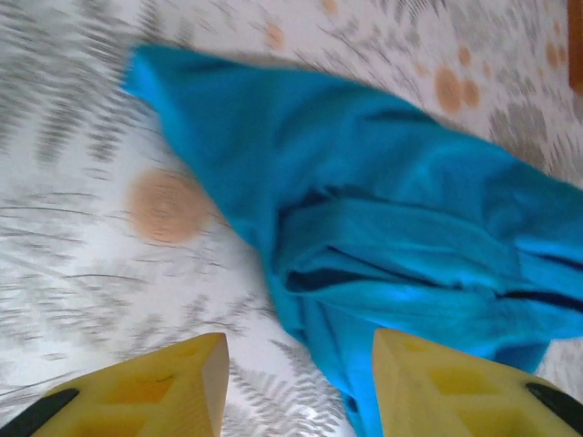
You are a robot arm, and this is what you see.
jaw tips to the t-shirt at x=391, y=236 forward along the approach axis (millimeters): 110
side offset from the jaws to the t-shirt at x=391, y=236 (millimeters): right by 53
